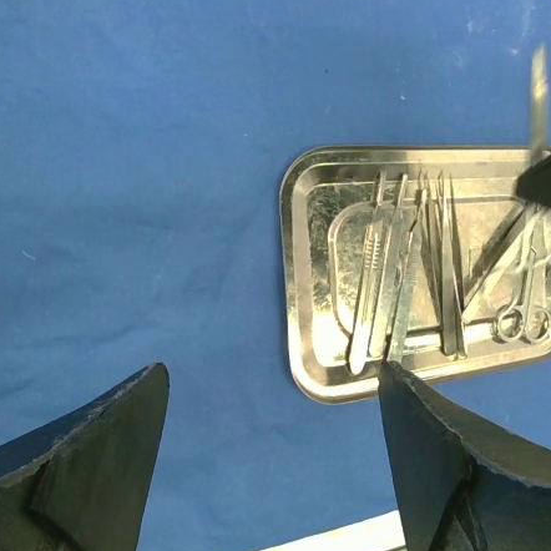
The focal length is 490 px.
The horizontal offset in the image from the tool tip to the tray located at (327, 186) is 2.6 cm right.
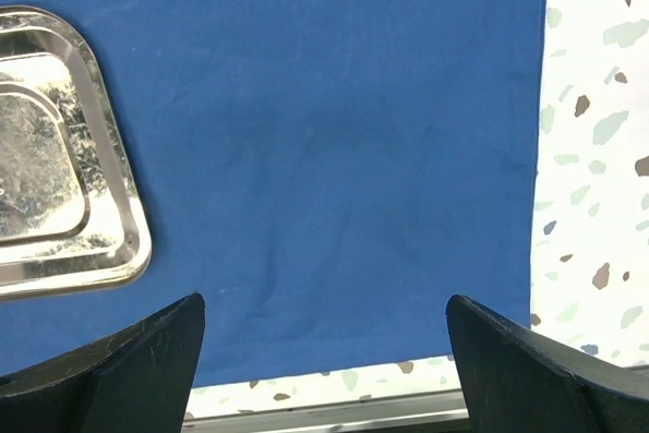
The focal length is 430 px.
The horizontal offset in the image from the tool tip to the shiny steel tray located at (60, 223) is 17.2 cm left.
